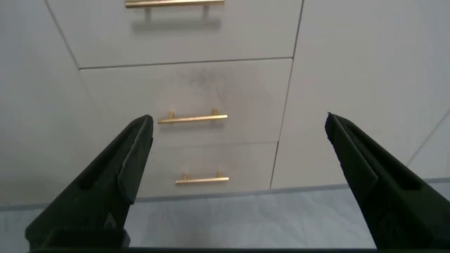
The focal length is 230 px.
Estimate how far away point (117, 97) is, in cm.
45.1
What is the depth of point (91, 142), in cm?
53.3
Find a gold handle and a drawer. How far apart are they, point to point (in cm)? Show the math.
Gold handle: at (214, 116), depth ≈ 47.6 cm
Drawer: at (117, 36), depth ≈ 37.3 cm
Gap across the image ≈ 20.0 cm
Depth gap = 47.6 − 37.3 = 10.3 cm
Straight-line distance = √(gap across the image² + depth gap²) = √(20.0² + 10.3²) = 22.5 cm
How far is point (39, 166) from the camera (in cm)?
58.9
